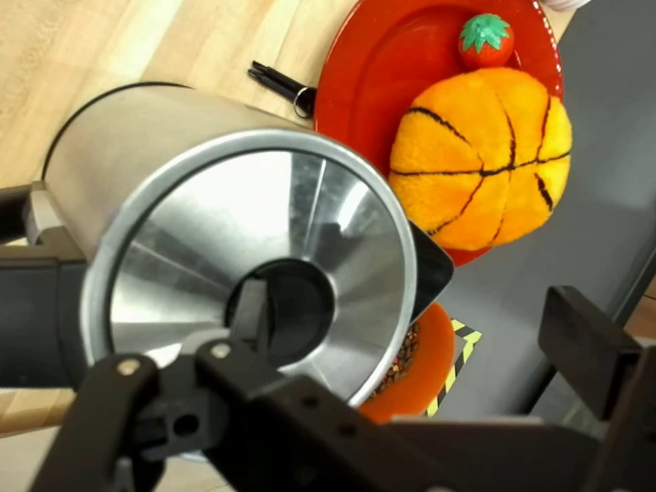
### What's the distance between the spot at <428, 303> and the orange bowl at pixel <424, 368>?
26.8 cm

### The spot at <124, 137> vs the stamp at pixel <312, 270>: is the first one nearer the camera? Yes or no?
Not in view

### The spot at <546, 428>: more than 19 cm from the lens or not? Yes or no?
No

